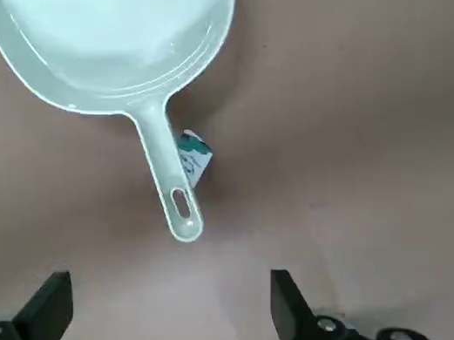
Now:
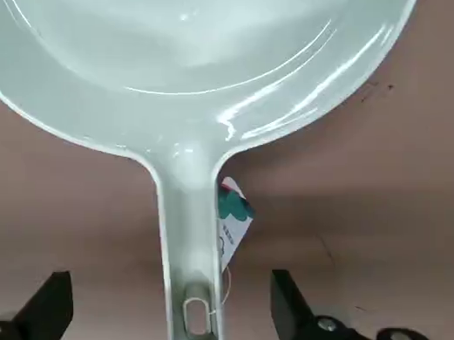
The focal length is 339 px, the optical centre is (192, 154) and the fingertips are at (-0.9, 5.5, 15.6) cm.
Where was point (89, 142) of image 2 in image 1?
[92, 112]
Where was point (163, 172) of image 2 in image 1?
[137, 115]
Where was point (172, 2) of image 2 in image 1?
[125, 34]
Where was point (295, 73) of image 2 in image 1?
[200, 57]
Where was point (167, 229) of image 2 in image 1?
[148, 149]
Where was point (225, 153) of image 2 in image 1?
[168, 93]
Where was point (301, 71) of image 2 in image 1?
[203, 54]
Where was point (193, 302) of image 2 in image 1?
[176, 192]
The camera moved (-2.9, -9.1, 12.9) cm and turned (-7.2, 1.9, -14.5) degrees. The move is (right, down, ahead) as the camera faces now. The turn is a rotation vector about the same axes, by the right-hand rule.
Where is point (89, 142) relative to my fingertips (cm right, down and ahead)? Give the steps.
Match in image 1: (92, 112)
Lens distortion: small
With the camera's turn undone = (92, 112) rotated by (7.2, -1.9, 14.5) degrees = (96, 41)
Disparity in y = 41 - 142 = -101 px
Pixels from centre = 41 - 154 = -113 px
Depth = (focal length * move down - pixels from centre * move ahead) / disparity = (339 * (-9.1) - (-113) * 12.9) / (-101) = (-3084.9 - (-1457.7)) / (-101) = -1627.2 / (-101) = 16.1 cm
Right of the camera = (x - centre x) * depth / focal length = (89 - 192) * 16.1 / 339 = -4.9 cm
Down from the camera = (y - centre y) * depth / focal length = (142 - 154) * 16.1 / 339 = -0.6 cm
From the fingertips = (right, down, depth) - fingertips = (-4.9, -0.6, 16.1) - (-0.9, 5.5, 15.6) = (-4.0, -6.1, 0.5) cm
If I closed now, would that point be between the fingertips? no
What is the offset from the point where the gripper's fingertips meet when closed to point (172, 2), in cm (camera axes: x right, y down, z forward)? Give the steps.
Match in image 1: (125, 34)
Lens distortion: small
With the camera's turn undone = (125, 34) rotated by (7.2, -1.9, 14.5) degrees = (149, -33)
Disparity in y = -33 - 2 = -35 px
Pixels from centre = -33 - 154 = -187 px
Depth = (focal length * move down - pixels from centre * move ahead) / disparity = (339 * (-9.1) - (-187) * 12.9) / (-35) = (-3084.9 - (-2412.3)) / (-35) = -672.6 / (-35) = 19.2 cm
Right of the camera: about -1.2 cm
Down from the camera: about -8.7 cm
From the fingertips = (right, down, depth) - fingertips = (-1.2, -8.7, 19.2) - (-0.9, 5.5, 15.6) = (-0.3, -14.2, 3.6) cm
If I closed now, would that point be between the fingertips? no
